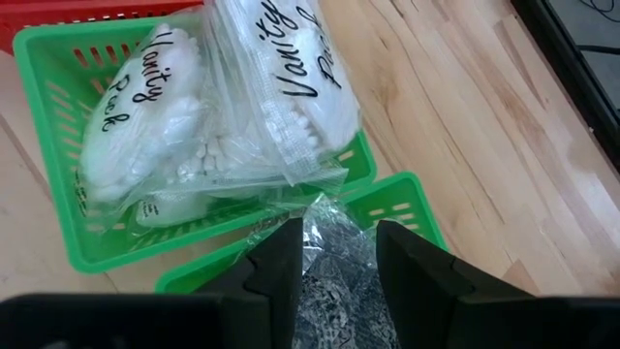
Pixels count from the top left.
Q: Test item: indicate whether the green bin at <412, 198> is located left or right of the gripper.
A: Right
Q: Fingertips to the dark crinkly packet at <338, 276>, what's the distance? No need to be exact. Don't use digits.
A: Forty-nine millimetres
Q: Along the direction of approach, how far does the green bin at <412, 198> lie ahead of the tips? No need to be exact. Don't use digits.
A: Seventy-nine millimetres
